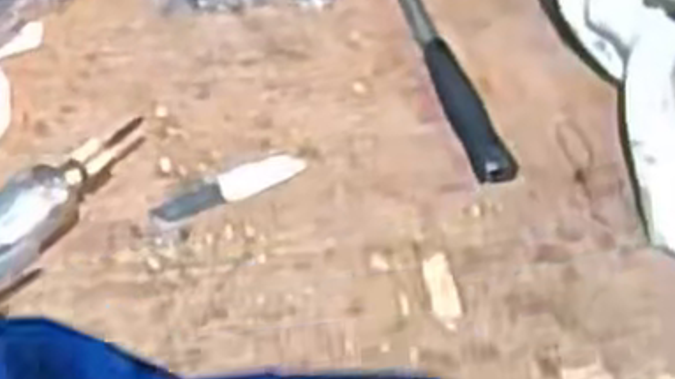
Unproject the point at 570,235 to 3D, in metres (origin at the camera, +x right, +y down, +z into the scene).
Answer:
(0.142, 0.028, 0.779)

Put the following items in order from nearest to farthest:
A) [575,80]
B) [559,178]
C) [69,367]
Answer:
[69,367]
[559,178]
[575,80]

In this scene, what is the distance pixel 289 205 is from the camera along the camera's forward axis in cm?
79.5

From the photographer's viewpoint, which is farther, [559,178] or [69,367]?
[559,178]

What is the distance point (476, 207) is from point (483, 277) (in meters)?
0.06

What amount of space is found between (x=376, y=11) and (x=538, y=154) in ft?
0.64

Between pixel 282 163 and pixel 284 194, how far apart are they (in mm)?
28

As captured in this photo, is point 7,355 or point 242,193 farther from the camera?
point 242,193

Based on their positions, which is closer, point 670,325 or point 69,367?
point 69,367

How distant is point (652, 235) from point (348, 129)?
0.685 feet

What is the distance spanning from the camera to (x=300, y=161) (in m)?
0.82

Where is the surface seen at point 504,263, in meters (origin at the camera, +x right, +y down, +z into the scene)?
(0.100, 0.044, 0.766)

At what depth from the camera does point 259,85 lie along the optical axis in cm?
87.6

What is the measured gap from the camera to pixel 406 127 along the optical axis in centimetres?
85.0

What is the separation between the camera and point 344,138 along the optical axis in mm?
842

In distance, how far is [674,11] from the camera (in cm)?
88.8

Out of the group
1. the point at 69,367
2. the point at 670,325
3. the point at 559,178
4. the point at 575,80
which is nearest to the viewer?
the point at 69,367

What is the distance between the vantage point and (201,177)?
31.83 inches

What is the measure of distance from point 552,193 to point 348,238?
135mm

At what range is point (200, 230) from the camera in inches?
30.26

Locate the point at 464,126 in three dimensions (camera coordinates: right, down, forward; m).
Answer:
(0.084, -0.042, 0.835)

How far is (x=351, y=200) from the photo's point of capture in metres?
0.81

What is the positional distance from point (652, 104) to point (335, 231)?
227 mm
